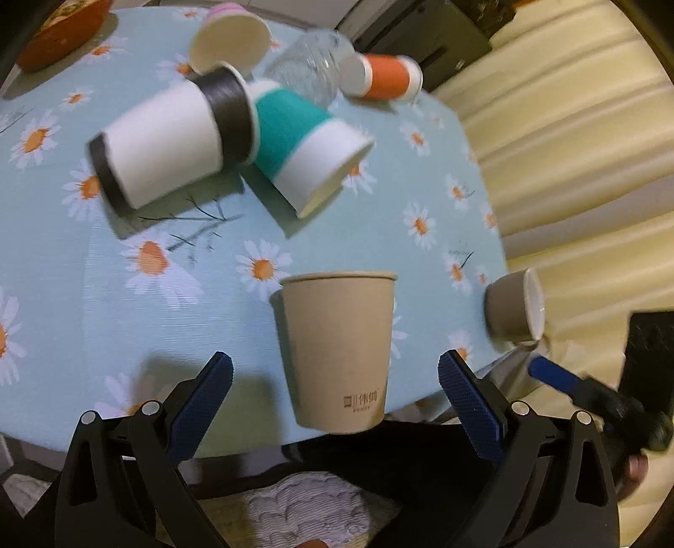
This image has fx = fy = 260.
How wide should I open the fingers to get around the tan paper cup at <338, 315> in cm? A rough figure will do. Just the number.
5

Please tell me whether the orange cup at <368, 76> or the teal-and-white cup at <307, 153> is farther from the camera.
orange cup

